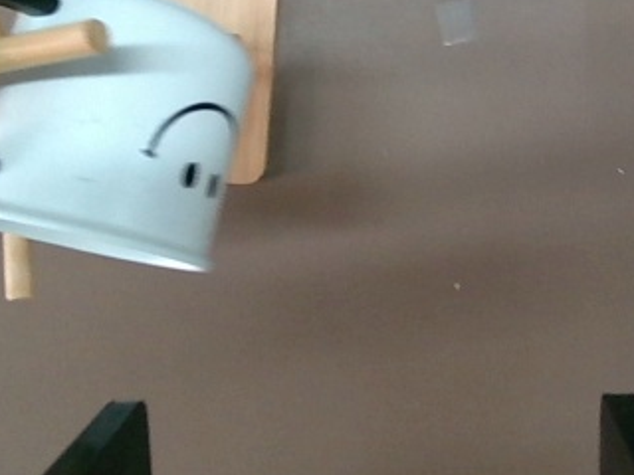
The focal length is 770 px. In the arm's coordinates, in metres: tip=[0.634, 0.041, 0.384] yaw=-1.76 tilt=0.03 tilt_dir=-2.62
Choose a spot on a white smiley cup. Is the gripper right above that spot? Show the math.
White smiley cup: at (105, 129)
Going straight down, the gripper lands at: (403, 152)
Gap right in the picture ≈ -0.092 m
Gap up in the picture ≈ 0.053 m
Picture right, in the arm's axes = (cos(yaw), sin(yaw)) = (cos(-1.76), sin(-1.76)) = (-0.188, -0.982)
Picture up, in the arm's axes = (-sin(yaw), cos(yaw)) = (0.982, -0.188)
Move = gap right × picture right + gap up × picture up = -0.092 × (-0.188, -0.982) + 0.053 × (0.982, -0.188) = (0.069, 0.080) m
Goal = tip + move = (0.634, 0.041) + (0.069, 0.080) = (0.703, 0.121) m
Distance to move = √(0.069² + 0.080²) = 0.106 m
Lined up (within 0.02 m)? 0.106 ≥ 0.02, so no
